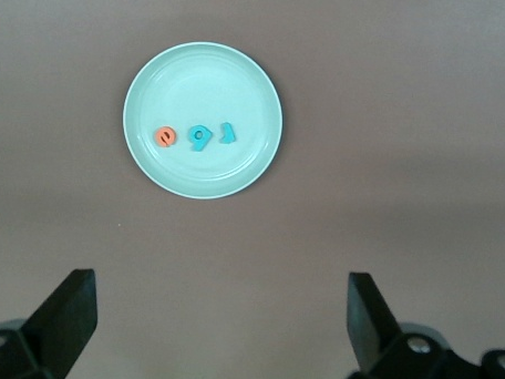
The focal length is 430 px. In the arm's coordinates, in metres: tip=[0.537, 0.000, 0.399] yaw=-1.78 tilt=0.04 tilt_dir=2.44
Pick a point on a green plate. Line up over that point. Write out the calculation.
Green plate: at (197, 80)
Where the gripper would land: (248, 126)
Gap right in the picture ≈ -0.064 m
Gap up in the picture ≈ 0.060 m
Picture right, in the arm's axes = (cos(yaw), sin(yaw)) = (cos(-1.78), sin(-1.78)) = (-0.208, -0.978)
Picture up, in the arm's axes = (-sin(yaw), cos(yaw)) = (0.978, -0.208)
Move = gap right × picture right + gap up × picture up = -0.064 × (-0.208, -0.978) + 0.060 × (0.978, -0.208) = (0.072, 0.050) m
New position = tip + move = (0.537, 0.000) + (0.072, 0.050) = (0.609, 0.050) m
Distance to move = √(0.072² + 0.050²) = 0.088 m
Lined up before moving (within 0.02 m)? 0.088 ≥ 0.02, so no
